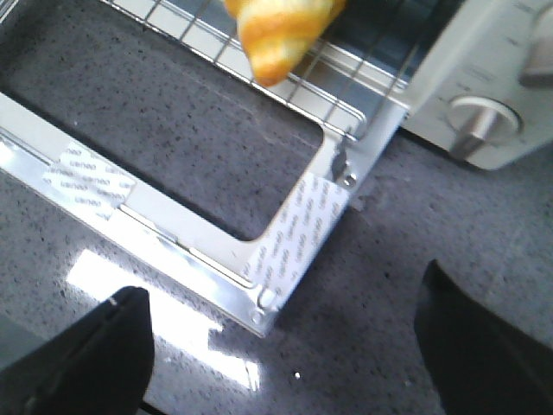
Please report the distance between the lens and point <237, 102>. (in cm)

Approx. 30.3 cm.

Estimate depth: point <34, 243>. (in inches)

Approx. 11.1 in.

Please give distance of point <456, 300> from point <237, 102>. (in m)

Approx. 0.235 m.

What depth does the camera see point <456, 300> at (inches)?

Approx. 3.8 in.

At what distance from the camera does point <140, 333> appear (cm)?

Approx. 10.7 cm.

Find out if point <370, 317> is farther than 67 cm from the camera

No.

